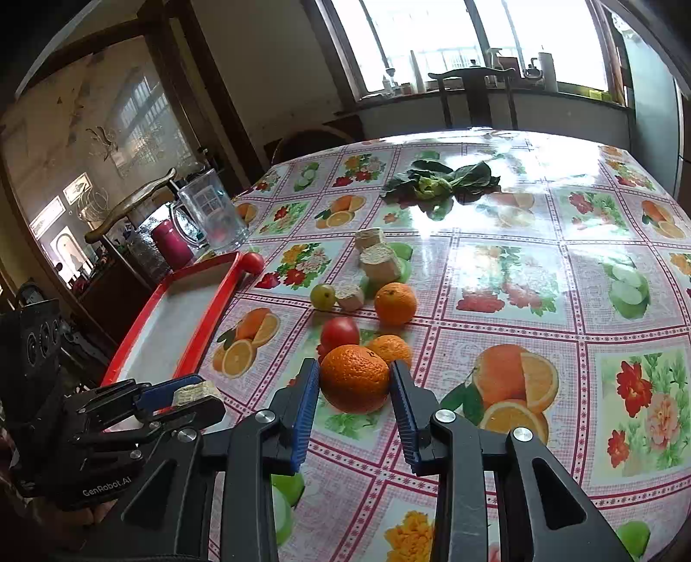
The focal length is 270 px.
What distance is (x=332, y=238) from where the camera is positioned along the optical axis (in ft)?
1.157

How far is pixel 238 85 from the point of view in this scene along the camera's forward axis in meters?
1.294

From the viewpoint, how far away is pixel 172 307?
0.374m

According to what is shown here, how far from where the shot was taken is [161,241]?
505mm

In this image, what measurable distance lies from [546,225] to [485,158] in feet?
0.607

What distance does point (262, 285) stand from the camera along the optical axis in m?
0.327

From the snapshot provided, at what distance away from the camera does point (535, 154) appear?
0.311 meters

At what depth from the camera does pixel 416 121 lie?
1252mm

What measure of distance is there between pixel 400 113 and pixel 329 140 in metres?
0.509

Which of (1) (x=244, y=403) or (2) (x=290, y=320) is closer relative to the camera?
(1) (x=244, y=403)

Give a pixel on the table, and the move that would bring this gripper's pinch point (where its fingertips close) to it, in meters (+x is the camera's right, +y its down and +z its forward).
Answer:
[518,277], offset (0.151, -0.055, 0.079)

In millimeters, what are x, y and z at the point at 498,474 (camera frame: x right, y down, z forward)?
(47, 56, 61)

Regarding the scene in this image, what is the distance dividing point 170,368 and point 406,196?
399 mm

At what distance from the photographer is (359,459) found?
0.490 feet

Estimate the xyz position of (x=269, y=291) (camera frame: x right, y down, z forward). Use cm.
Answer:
(-10.1, -0.8, 31.5)

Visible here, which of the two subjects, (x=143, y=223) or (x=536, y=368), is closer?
(x=536, y=368)

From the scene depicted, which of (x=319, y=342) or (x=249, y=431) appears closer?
(x=249, y=431)
